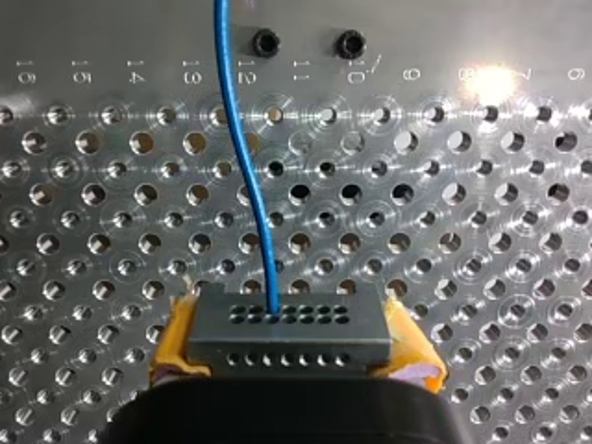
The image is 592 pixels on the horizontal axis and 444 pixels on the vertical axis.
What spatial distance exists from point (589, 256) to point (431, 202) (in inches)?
2.72

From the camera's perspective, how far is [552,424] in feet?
0.823

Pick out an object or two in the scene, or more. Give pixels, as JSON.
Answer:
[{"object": "blue cable", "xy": [245, 167]}, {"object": "connector", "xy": [289, 324]}]

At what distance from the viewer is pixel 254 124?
210mm

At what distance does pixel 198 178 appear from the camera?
21.5cm

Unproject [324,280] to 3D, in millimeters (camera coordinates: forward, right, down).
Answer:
(228, 12, 24)

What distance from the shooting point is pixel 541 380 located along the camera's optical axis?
0.244 metres

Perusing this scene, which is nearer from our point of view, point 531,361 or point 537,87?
point 537,87

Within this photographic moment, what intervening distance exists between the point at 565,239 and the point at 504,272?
0.027 m

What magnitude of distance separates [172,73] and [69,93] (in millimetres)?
39

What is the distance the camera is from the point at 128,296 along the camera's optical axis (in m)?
0.227

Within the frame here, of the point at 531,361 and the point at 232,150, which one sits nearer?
the point at 232,150

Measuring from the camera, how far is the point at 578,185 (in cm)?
22.1

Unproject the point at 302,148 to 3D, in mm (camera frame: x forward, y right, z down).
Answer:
(213, 2, -28)

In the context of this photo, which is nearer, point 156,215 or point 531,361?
point 156,215

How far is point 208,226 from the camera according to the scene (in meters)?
0.220

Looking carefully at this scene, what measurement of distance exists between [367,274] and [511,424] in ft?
0.325

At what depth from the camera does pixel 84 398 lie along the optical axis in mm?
240
